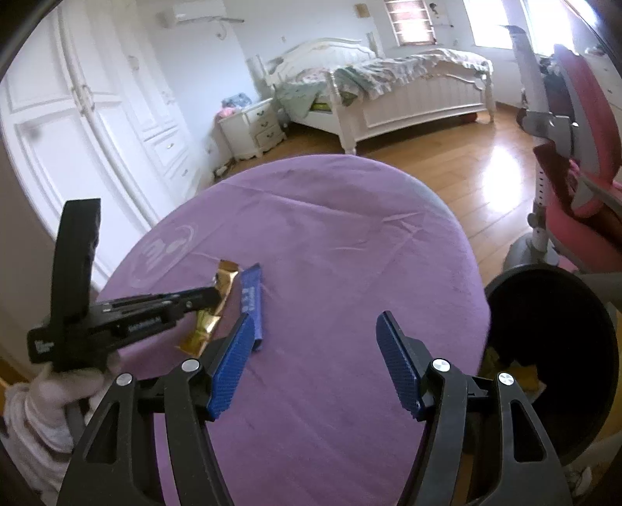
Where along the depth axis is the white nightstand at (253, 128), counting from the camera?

about 2.33 meters

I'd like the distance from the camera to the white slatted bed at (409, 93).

about 1.39 meters

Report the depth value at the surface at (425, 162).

about 1.39 meters

